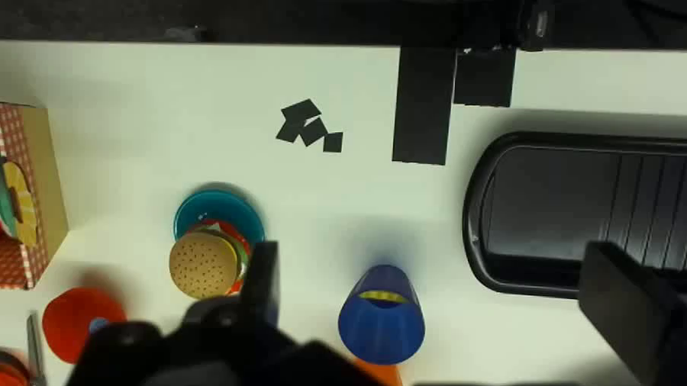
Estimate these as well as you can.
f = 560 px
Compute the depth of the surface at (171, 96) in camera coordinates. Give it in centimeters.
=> ~55.8 cm
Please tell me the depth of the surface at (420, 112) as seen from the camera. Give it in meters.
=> ~0.529 m
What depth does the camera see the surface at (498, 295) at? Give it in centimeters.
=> ~56.9 cm
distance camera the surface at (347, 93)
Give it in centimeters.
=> ~53.3 cm
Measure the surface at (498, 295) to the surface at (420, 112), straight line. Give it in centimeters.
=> ~20.1 cm
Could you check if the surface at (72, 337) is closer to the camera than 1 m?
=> yes
